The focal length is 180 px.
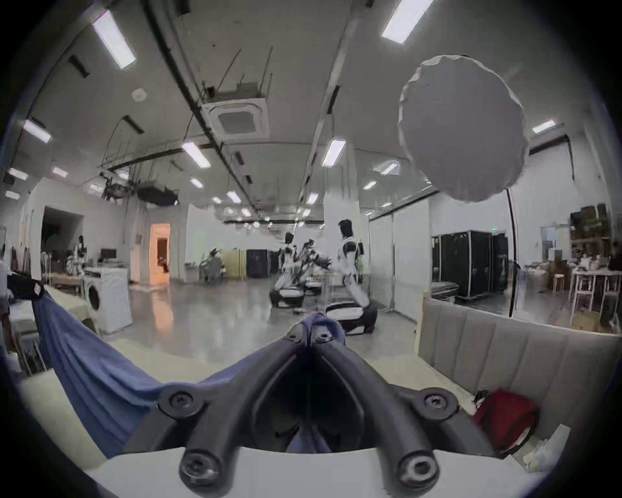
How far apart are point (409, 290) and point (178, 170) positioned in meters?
9.686

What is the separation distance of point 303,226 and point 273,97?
554.5cm

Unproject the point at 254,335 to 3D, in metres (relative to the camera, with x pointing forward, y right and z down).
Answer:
(2.273, -0.781, 1.188)

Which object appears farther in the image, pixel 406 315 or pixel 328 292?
pixel 328 292

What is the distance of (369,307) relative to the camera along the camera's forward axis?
2349mm

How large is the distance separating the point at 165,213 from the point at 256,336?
6774mm

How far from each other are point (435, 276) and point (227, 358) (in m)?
4.501

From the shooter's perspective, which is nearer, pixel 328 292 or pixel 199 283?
pixel 328 292

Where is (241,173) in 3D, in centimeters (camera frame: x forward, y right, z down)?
(778.4, -328.1, -357.1)

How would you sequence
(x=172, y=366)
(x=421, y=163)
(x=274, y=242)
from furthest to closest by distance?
1. (x=274, y=242)
2. (x=421, y=163)
3. (x=172, y=366)

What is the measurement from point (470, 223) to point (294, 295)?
623.2 centimetres

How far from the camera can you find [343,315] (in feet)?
7.313

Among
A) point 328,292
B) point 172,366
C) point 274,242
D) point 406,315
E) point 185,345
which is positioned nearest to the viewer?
point 172,366

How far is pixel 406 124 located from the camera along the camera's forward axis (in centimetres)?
88.3

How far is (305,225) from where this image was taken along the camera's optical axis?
327.43 inches

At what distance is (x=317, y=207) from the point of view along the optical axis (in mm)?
8237

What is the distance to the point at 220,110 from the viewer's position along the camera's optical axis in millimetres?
2101

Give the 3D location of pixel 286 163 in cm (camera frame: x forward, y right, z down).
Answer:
(718.7, -105.7, -360.3)

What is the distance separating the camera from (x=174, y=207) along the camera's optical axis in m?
5.853

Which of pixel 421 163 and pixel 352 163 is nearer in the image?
pixel 421 163

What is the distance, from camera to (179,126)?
3630mm

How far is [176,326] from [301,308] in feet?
7.589

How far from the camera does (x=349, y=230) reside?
8.103ft
